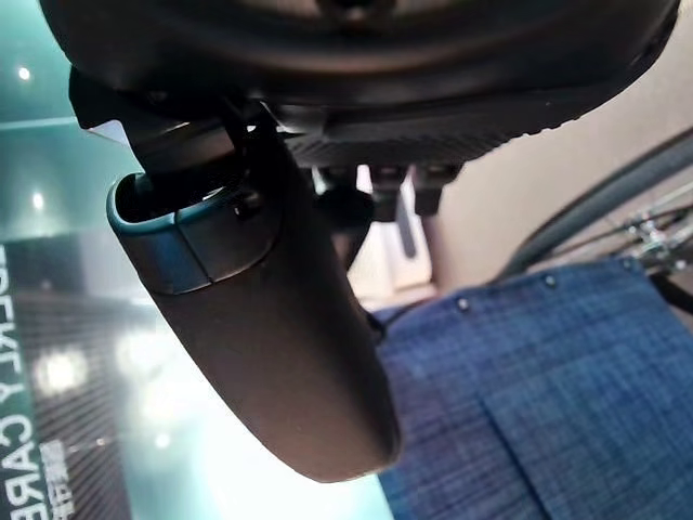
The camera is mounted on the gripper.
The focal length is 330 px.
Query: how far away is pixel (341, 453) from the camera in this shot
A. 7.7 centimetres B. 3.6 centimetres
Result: A
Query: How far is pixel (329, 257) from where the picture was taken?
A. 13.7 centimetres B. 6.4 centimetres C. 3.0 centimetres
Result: B
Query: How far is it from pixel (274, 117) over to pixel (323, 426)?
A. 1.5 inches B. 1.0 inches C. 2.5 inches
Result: C
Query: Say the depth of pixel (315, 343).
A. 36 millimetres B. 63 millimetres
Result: B
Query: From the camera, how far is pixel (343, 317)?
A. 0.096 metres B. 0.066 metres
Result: B
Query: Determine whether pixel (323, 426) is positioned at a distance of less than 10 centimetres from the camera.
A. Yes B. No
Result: A
